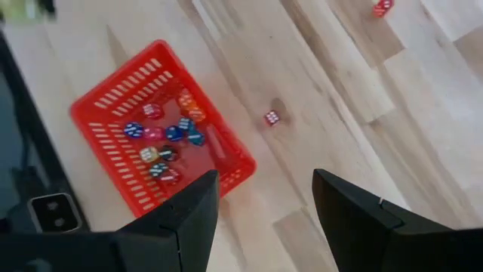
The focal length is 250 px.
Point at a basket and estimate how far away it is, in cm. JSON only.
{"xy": [149, 80], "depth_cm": 26.1}
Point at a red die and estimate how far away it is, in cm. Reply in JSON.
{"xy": [153, 112], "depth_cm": 26.7}
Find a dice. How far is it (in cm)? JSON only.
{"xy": [133, 128], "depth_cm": 26.6}
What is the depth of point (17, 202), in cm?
23.8
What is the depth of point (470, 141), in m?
0.251
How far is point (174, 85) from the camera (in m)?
0.279
